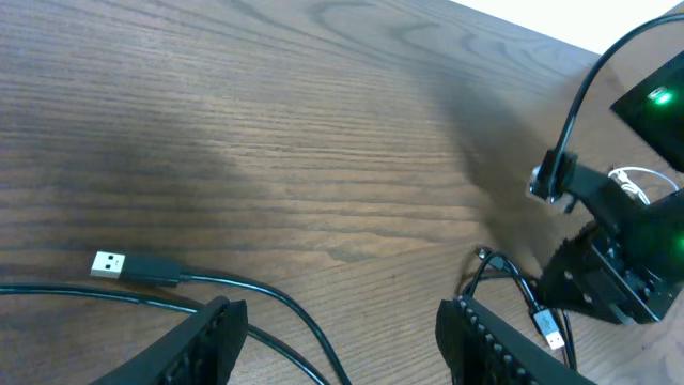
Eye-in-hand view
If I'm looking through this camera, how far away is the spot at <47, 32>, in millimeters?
212 millimeters.
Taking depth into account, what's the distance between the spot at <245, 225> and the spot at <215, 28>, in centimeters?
16.8 centimeters.
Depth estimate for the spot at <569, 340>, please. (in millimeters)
334 millimeters.
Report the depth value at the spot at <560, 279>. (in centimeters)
29.0 centimeters.
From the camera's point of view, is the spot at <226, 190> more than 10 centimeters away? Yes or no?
Yes.
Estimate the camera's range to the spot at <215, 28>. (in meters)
0.279 meters.
